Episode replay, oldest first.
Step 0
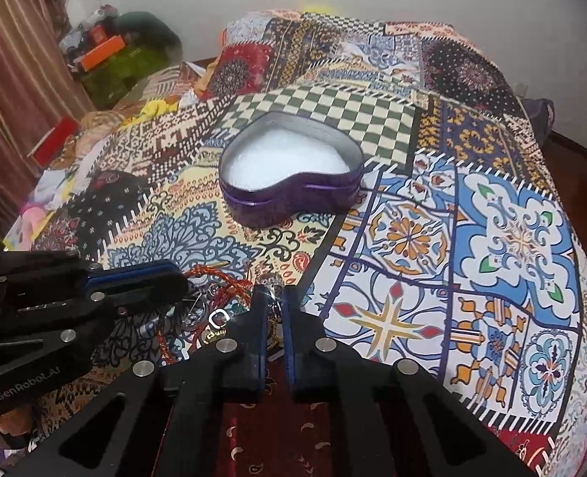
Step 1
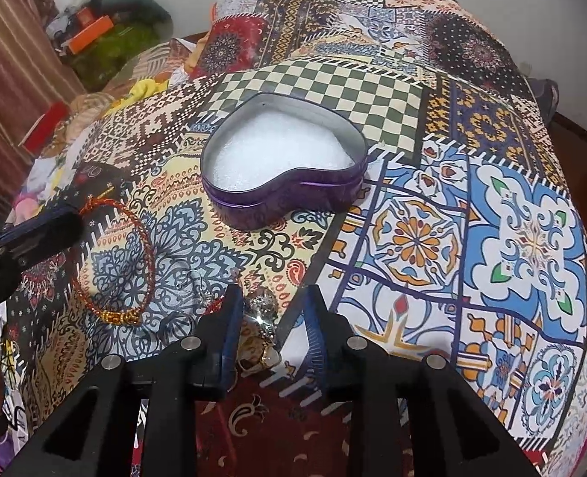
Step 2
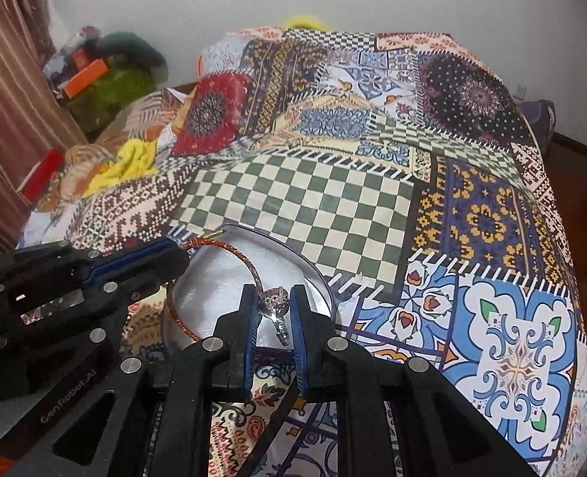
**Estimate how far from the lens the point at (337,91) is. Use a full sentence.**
In camera coordinates, the point at (337,91) has a depth of 39.3 centimeters.

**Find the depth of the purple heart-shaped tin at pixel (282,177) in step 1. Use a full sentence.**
From the lens, the purple heart-shaped tin at pixel (282,177) in step 1 is about 13.4 centimeters away.

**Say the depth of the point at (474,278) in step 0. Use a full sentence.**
The distance from the camera to the point at (474,278) in step 0 is 13.8 centimeters.

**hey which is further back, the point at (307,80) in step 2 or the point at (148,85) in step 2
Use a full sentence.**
From the camera's viewpoint, the farther of the point at (307,80) in step 2 and the point at (148,85) in step 2 is the point at (148,85) in step 2.

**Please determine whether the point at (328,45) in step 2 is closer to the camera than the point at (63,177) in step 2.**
Yes.

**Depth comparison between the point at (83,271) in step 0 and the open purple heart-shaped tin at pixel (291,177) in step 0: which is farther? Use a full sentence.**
Of the point at (83,271) in step 0 and the open purple heart-shaped tin at pixel (291,177) in step 0, the one with the larger depth is the open purple heart-shaped tin at pixel (291,177) in step 0.

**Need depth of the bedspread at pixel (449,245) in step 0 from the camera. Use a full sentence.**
Along the camera's viewing axis, the bedspread at pixel (449,245) in step 0 is 15.9 centimeters out.

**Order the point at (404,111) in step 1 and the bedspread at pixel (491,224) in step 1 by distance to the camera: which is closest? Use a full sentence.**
Of the point at (404,111) in step 1 and the bedspread at pixel (491,224) in step 1, the lower depth value goes to the bedspread at pixel (491,224) in step 1.

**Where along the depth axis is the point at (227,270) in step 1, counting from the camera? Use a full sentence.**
Measured from the camera, the point at (227,270) in step 1 is 14.5 centimeters away.

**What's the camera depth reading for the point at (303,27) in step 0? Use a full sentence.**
The range from the camera to the point at (303,27) in step 0 is 51.0 centimeters.

